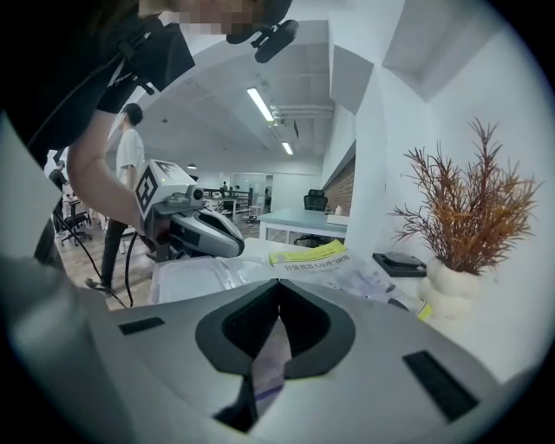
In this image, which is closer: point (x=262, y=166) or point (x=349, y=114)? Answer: point (x=349, y=114)
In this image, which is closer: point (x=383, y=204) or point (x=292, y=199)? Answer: point (x=383, y=204)
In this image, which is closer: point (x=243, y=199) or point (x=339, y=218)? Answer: point (x=339, y=218)
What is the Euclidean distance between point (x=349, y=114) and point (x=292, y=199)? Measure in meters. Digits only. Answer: 3.69
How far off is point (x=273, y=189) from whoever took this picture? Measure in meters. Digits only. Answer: 4.72
